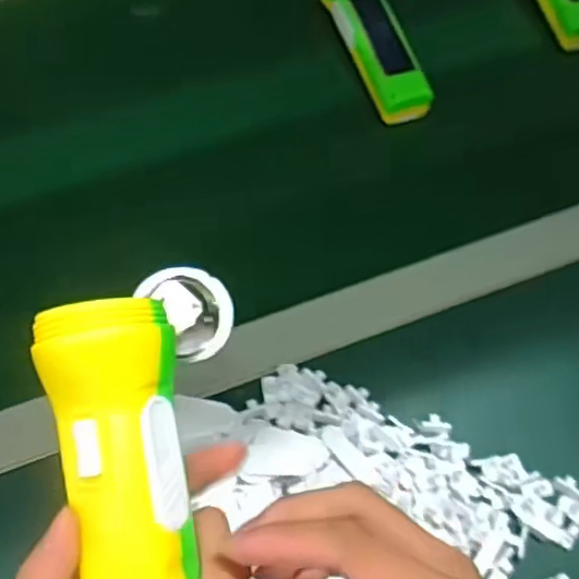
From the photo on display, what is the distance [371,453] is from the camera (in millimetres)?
436

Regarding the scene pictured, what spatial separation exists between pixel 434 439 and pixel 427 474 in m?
0.024

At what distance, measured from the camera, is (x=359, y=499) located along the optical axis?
0.823 ft

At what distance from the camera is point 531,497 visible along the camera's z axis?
1.403ft

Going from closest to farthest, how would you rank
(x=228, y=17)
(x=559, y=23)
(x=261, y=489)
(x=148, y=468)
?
(x=148, y=468) < (x=261, y=489) < (x=559, y=23) < (x=228, y=17)

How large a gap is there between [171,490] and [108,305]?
2.80 inches

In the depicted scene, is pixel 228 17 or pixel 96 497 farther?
pixel 228 17

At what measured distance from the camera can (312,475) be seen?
0.418m

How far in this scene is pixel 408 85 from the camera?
0.571 metres

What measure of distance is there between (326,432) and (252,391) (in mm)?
61

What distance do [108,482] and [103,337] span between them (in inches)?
2.03

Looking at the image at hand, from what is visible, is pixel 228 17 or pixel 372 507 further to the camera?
pixel 228 17

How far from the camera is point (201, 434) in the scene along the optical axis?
43.9 cm

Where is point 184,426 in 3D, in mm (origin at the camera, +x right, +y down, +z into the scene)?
(-69, 92, 440)

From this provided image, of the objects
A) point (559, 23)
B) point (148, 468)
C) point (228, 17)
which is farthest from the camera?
point (228, 17)

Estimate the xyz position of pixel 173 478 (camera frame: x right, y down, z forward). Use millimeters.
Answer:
(-43, 70, 242)

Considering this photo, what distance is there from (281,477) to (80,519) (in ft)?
0.649

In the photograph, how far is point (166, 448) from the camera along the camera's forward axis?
0.793 ft

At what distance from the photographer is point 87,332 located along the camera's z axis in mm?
242

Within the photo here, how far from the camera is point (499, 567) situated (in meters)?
0.406

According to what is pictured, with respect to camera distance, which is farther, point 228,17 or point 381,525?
point 228,17

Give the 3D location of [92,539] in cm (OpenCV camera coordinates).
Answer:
(-7.1, 9.0, 23.6)

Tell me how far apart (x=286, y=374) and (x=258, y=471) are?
7.3 centimetres
